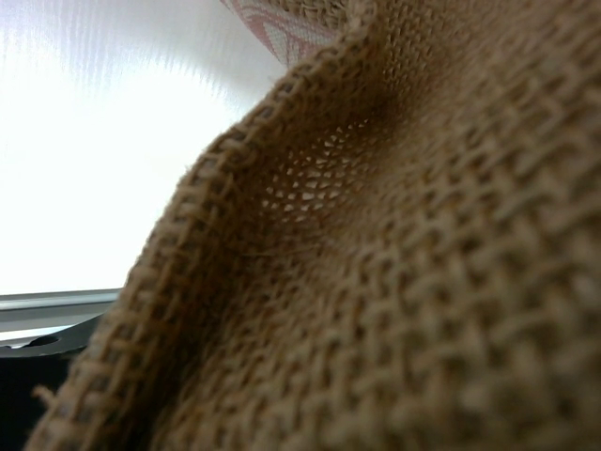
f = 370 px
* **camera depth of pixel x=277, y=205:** 3.4 inches
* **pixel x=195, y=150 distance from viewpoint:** 10.3 inches
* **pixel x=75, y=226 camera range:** 10.1 inches
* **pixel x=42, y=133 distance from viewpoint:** 8.1 inches
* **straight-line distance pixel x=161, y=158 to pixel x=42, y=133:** 2.7 inches
